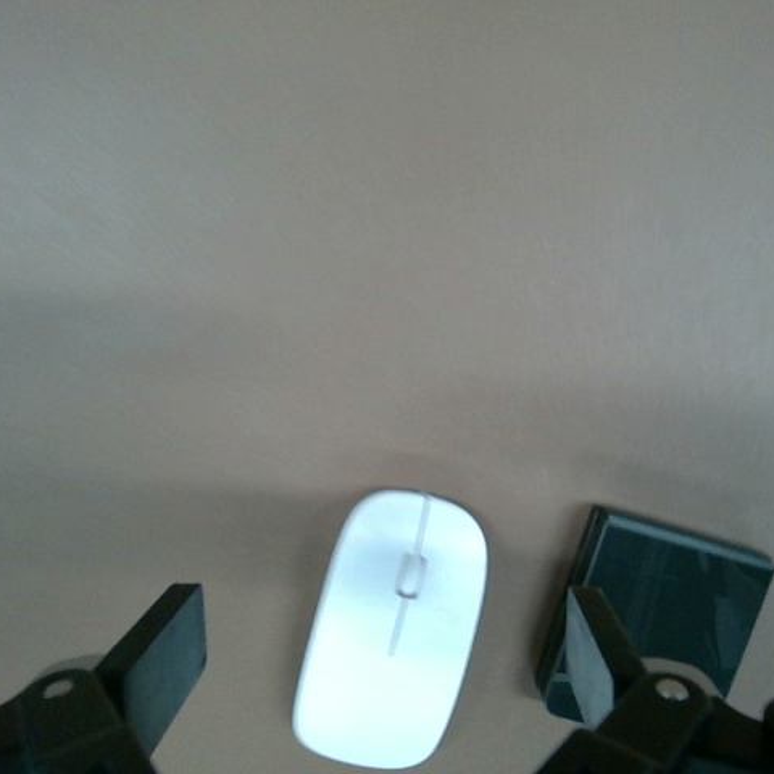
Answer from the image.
Sighting down the gripper, is the mouse near (394,629) within 0.5in of that line? Format: JSON
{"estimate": false}
What's the along-axis gap between the gripper tips and the mouse near (394,629) in inches? Round it. Format: JSON
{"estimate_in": 2}
